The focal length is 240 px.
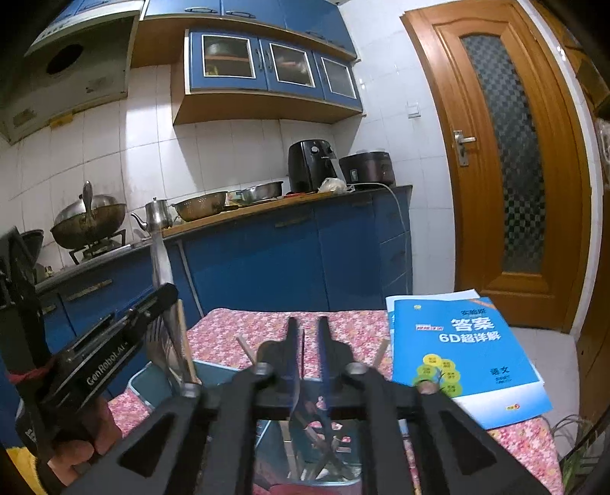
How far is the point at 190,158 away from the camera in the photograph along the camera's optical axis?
3.074 ft

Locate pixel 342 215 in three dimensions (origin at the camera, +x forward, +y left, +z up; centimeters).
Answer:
(90.6, -14.4, 19.7)

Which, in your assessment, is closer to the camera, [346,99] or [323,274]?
[323,274]

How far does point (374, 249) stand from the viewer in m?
1.07

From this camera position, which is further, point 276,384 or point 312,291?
point 312,291

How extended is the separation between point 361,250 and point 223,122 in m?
0.96

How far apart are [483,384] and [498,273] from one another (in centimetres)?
107.0

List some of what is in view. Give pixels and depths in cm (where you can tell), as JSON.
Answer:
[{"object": "wooden stick", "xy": [186, 342]}, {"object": "blue workbook", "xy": [457, 354], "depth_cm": 23.7}]

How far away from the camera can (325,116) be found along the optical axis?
4.201ft

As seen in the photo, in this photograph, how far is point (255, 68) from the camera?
75.1 centimetres

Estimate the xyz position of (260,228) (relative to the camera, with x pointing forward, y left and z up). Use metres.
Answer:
(0.686, 0.134, 0.110)

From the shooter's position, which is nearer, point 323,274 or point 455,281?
point 323,274

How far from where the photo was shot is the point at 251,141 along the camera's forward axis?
112.9 centimetres

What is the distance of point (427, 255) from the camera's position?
4.232ft

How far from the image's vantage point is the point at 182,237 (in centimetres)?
53.7

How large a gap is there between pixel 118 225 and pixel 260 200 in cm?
60.6

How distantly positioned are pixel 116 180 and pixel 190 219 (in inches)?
18.92

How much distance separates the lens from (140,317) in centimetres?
12.3
